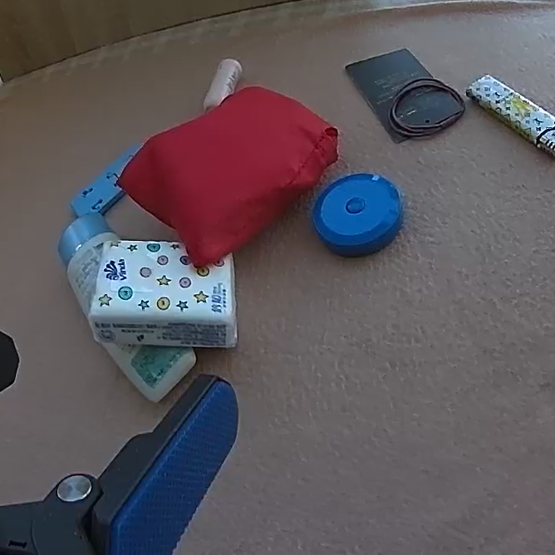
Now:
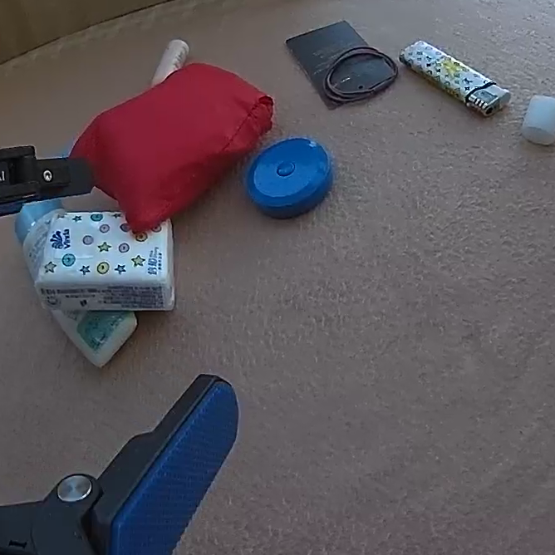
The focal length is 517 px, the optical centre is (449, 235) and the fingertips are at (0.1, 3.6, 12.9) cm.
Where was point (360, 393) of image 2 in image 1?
[437, 441]
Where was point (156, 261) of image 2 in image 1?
[220, 298]
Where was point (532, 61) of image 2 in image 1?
out of view
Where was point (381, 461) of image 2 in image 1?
[460, 509]
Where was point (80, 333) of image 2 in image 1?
[134, 367]
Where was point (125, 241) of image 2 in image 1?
[186, 275]
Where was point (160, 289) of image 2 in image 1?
[224, 327]
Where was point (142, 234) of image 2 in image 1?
[204, 269]
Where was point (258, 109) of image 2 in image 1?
[325, 141]
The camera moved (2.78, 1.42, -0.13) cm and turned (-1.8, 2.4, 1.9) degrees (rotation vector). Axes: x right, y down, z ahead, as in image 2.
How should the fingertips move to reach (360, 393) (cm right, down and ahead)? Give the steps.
Match in image 1: (437, 441)
Lens distortion: too large to triangulate
Depth by eye ≈ 21.5 cm
Right of the camera ≈ -3.9 cm
Down from the camera ≈ 6.9 cm
From the fingertips = (right, down, depth) - fingertips = (-3.9, 6.9, 21.5) - (0.1, 3.6, 12.9) = (-4.0, 3.3, 8.6) cm
If I closed now, would that point be between the fingertips? no
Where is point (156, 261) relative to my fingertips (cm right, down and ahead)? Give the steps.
Match in image 1: (220, 298)
Lens distortion: too large to triangulate
Depth by eye ≈ 22.6 cm
Right of the camera ≈ -14.5 cm
Down from the camera ≈ 1.3 cm
From the fingertips = (right, down, depth) - fingertips = (-14.5, 1.3, 22.6) - (0.1, 3.6, 12.9) = (-14.6, -2.3, 9.7) cm
If I closed now, would that point be between the fingertips? no
